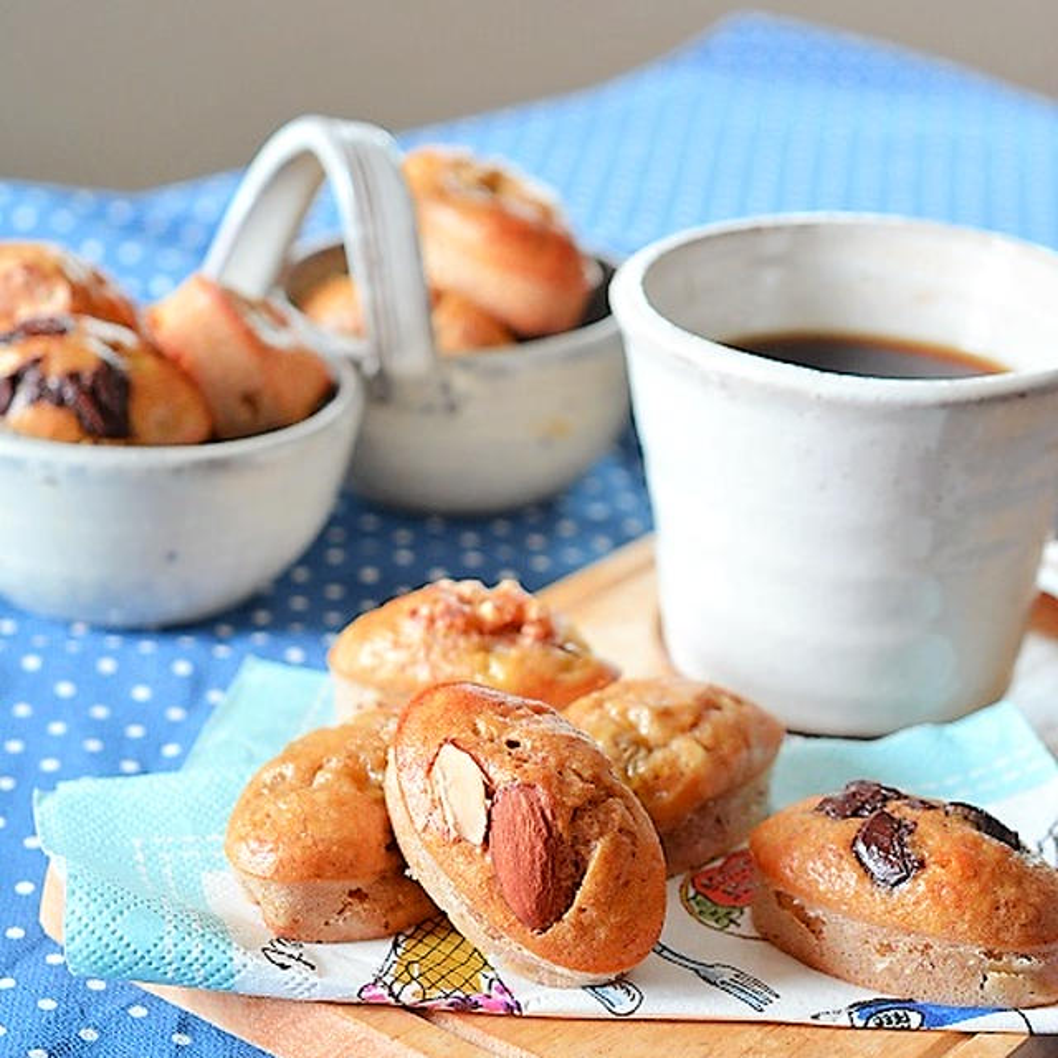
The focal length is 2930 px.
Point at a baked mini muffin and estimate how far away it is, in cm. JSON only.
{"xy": [524, 835], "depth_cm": 60.2}
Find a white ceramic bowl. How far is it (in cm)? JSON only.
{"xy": [486, 412], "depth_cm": 83.5}
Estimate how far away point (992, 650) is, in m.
0.73
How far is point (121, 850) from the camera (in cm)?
64.8
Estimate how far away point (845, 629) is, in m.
0.72
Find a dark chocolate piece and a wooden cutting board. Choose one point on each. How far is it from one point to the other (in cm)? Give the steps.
Dark chocolate piece: at (886, 848), depth ≈ 61.9 cm
Wooden cutting board: at (511, 1035), depth ≈ 60.2 cm
Difference across the image ≈ 8.7 cm
Depth difference = 61.9 - 60.2 = 1.7 cm
Total distance = √(difference across the image² + depth difference²) = √(8.7² + 1.7²) = 8.9 cm
